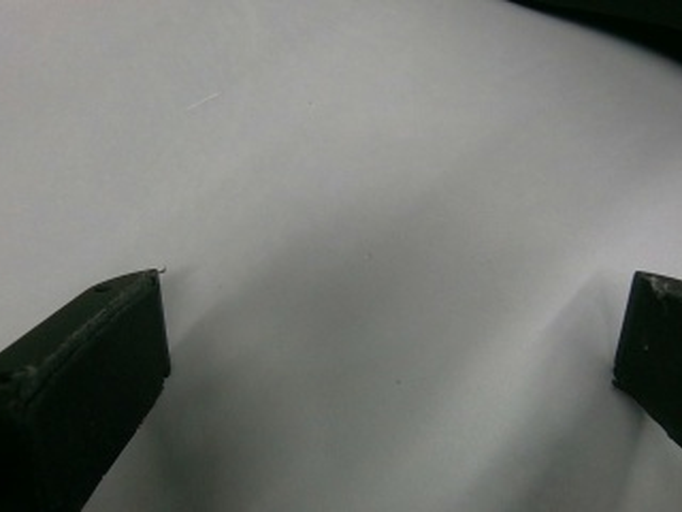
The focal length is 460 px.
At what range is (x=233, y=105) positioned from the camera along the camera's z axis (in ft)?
0.457

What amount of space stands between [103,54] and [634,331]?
166 millimetres

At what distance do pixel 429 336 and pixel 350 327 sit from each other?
0.062ft

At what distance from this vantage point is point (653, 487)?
85 mm

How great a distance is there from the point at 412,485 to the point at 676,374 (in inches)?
2.11

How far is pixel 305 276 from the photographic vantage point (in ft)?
0.381

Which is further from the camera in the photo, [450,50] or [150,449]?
[450,50]

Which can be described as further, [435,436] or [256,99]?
[256,99]

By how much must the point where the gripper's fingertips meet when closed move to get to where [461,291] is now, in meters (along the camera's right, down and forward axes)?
(0.018, 0.001, 0.000)

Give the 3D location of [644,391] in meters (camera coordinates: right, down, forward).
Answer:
(0.055, 0.024, 0.082)

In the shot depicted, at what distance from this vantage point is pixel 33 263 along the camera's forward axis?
0.119 metres

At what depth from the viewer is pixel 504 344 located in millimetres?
107

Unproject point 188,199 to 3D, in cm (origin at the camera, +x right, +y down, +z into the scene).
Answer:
(-4.1, -1.5, 12.6)

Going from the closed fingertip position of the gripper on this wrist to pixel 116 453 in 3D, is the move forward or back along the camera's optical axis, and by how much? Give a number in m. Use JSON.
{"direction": "back", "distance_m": 0.040}

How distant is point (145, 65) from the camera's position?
0.482ft

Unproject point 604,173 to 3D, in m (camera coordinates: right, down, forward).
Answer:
(0.073, -0.023, 0.127)

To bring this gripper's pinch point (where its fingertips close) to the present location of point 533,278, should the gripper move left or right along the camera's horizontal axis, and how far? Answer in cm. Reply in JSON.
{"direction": "right", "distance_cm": 3.6}

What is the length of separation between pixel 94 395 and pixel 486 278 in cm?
8.8

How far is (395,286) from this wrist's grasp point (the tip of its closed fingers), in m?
0.002

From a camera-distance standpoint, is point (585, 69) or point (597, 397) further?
point (585, 69)

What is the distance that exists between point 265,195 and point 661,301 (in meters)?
0.093

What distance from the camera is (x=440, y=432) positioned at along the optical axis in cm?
10.0

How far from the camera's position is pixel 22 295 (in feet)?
0.379

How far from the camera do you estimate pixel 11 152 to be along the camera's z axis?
0.440 feet

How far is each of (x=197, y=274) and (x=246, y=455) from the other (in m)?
0.045
